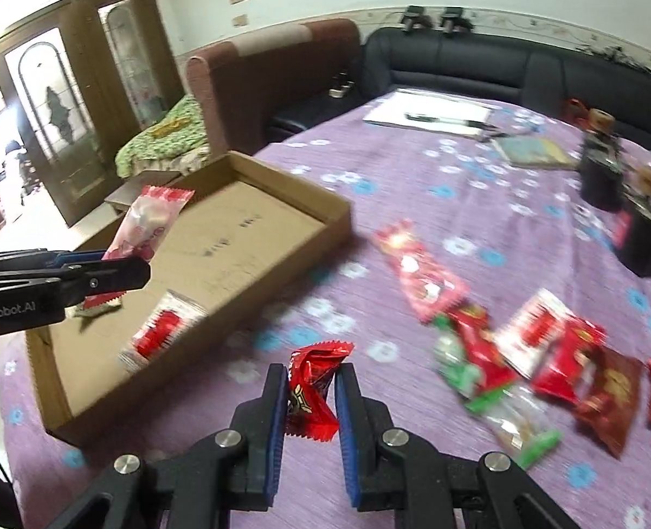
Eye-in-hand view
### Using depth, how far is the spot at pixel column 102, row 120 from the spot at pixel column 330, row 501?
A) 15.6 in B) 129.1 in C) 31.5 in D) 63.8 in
B)

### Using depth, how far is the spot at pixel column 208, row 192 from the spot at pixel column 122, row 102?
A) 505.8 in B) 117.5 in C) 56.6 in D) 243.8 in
B)

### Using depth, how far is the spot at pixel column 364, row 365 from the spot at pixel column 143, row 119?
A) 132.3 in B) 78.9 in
A)

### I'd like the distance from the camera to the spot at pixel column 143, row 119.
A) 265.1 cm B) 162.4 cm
A)

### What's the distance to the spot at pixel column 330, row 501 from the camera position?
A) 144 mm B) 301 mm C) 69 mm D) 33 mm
A)

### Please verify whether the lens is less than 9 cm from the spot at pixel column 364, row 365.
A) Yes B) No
B)

